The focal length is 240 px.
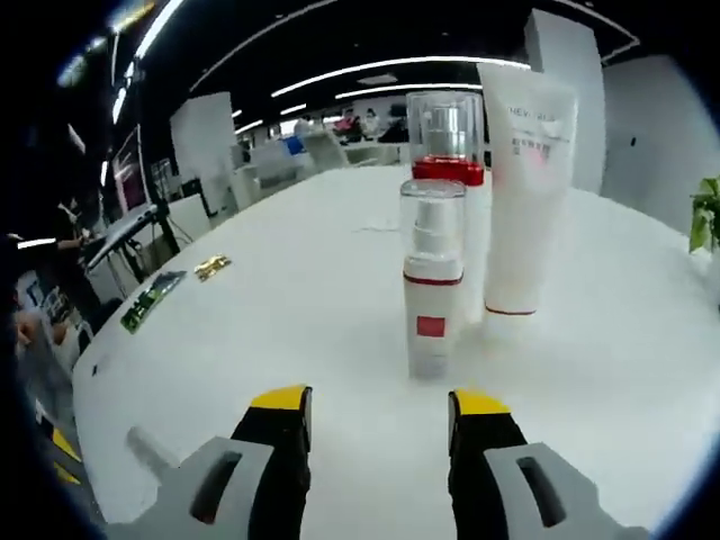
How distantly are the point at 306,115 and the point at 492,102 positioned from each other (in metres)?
5.762

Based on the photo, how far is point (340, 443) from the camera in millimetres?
121

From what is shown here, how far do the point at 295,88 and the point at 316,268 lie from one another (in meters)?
5.762

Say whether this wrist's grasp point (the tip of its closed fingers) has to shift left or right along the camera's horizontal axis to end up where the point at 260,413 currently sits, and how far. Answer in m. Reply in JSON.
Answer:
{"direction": "left", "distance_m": 0.053}

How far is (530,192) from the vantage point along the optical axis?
9.7 cm

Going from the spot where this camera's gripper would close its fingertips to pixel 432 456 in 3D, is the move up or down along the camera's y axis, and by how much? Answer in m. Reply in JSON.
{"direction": "down", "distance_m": 0.046}

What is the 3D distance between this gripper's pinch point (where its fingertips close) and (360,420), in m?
0.040

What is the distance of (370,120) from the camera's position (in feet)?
14.176

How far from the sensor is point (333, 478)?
101 mm

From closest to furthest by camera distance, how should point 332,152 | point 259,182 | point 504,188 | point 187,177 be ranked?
point 504,188
point 332,152
point 259,182
point 187,177

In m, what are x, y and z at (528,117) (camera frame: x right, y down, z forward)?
(0.076, -0.081, 0.078)

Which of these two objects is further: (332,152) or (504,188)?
(332,152)

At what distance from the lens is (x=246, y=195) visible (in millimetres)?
2787

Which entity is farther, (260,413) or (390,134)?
(390,134)

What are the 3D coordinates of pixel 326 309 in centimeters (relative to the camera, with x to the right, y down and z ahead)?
(-4.6, 2.7, 22.4)

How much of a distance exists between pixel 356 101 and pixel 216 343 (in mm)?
5763

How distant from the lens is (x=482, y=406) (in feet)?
0.264

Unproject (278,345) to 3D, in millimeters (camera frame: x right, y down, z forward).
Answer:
(-85, 56, 191)

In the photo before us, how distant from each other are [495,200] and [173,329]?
35.0cm

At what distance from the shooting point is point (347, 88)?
400.3 centimetres

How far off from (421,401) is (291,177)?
107.64 inches

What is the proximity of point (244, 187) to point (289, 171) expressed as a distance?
3.068 feet

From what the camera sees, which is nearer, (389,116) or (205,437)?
(205,437)

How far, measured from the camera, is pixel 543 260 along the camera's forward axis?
11.9 cm

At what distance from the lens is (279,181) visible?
232.9 cm

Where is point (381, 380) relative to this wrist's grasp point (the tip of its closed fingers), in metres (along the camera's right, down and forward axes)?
(-0.006, 0.014, 0.029)

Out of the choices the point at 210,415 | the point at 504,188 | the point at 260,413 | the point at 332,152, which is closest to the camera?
the point at 260,413
